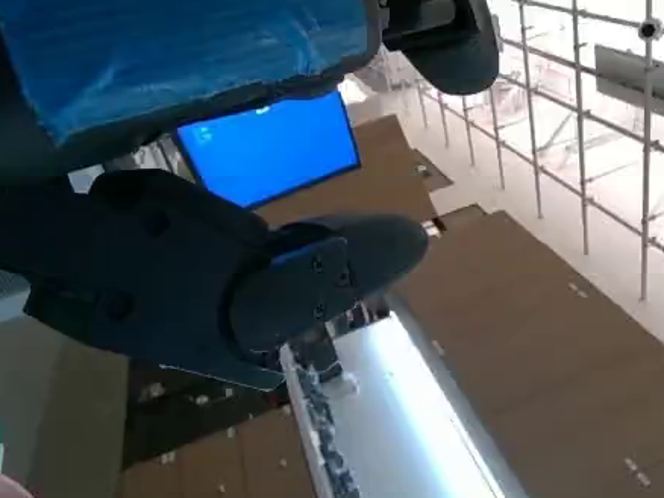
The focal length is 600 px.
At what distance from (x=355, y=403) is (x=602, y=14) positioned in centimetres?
251.0

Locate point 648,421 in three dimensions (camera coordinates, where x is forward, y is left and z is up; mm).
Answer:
(2286, -1262, -688)

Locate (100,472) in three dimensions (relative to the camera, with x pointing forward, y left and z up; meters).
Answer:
(2.420, 0.896, -0.871)

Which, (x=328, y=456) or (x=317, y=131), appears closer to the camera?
(x=317, y=131)

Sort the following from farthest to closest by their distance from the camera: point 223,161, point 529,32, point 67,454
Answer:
point 529,32
point 67,454
point 223,161

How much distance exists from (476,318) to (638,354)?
792 mm

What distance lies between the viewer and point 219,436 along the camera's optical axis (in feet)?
8.50

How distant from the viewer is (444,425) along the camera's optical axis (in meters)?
2.72

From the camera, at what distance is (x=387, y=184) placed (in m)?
3.91

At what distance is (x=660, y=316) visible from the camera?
3027 mm

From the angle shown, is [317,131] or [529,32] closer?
[317,131]

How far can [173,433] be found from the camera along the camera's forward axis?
265.1 cm

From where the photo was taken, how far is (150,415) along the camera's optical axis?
2.78 meters

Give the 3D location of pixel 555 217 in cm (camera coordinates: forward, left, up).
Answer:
(396.0, -153.6, 21.3)

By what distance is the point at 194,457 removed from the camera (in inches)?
98.87

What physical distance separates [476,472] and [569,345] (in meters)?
0.74

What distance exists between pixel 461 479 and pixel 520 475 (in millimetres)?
313

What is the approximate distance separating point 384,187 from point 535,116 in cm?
128.6

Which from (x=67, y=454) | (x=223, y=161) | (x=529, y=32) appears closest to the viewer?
(x=223, y=161)

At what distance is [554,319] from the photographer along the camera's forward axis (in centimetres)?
289.9

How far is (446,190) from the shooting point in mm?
4523

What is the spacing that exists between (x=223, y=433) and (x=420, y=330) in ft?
3.55

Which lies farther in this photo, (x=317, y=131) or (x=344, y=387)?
(x=344, y=387)
